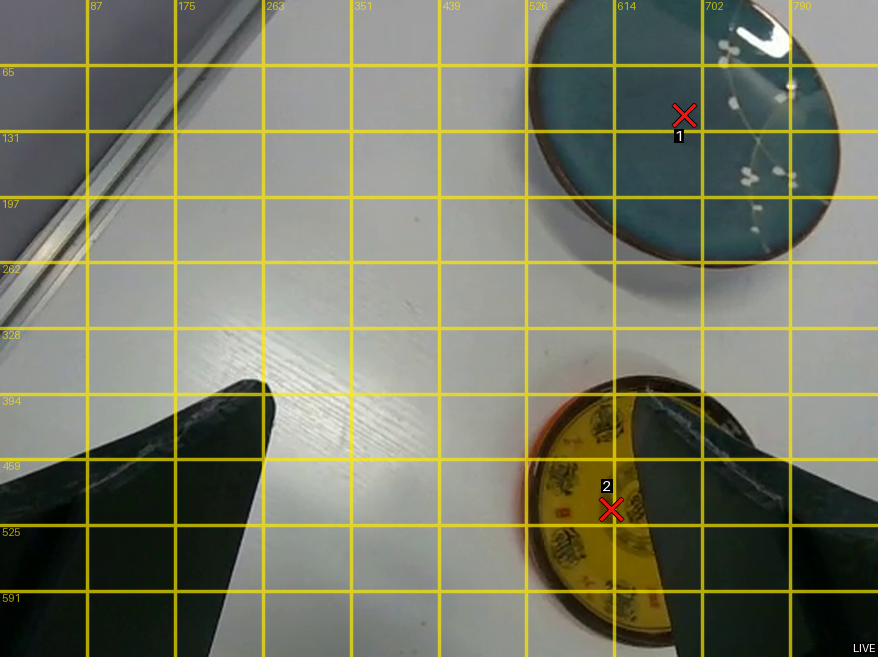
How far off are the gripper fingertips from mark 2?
271 mm
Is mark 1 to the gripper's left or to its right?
Right
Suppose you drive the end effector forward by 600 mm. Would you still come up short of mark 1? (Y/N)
N
